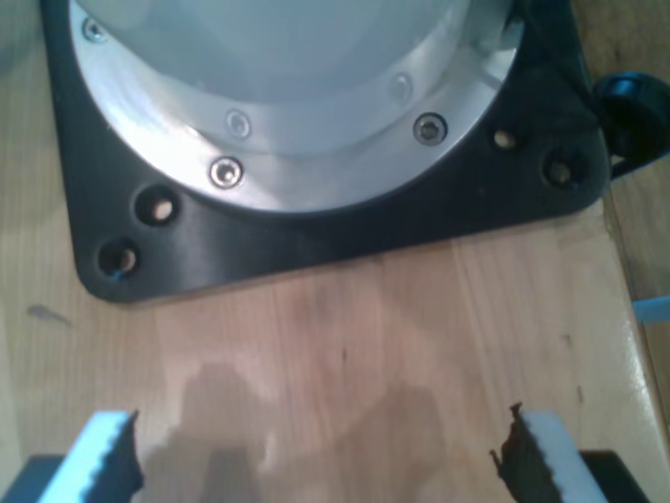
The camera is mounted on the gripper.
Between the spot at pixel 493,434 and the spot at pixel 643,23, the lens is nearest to the spot at pixel 493,434.
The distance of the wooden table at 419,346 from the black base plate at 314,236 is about 4.2 cm.
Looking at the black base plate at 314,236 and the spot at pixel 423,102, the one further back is the black base plate at 314,236.
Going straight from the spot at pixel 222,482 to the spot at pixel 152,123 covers 9.6 cm.
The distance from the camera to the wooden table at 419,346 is 17.2 cm.
